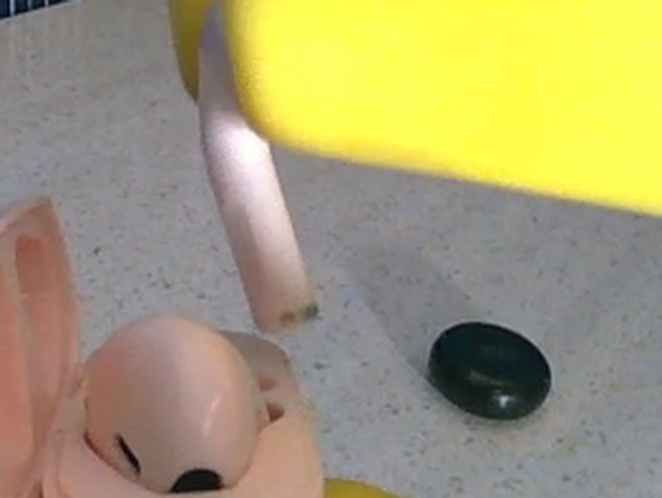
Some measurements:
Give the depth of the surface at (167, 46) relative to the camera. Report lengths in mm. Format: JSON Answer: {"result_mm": 720}
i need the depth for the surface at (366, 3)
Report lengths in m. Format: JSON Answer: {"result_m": 0.073}
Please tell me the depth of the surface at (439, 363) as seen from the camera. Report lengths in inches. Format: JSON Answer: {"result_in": 16.7}
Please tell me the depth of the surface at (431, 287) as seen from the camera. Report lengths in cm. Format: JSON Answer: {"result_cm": 49.5}
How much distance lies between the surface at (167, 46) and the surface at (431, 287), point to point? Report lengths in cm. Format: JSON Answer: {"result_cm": 33.0}
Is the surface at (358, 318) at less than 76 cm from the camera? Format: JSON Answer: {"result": true}
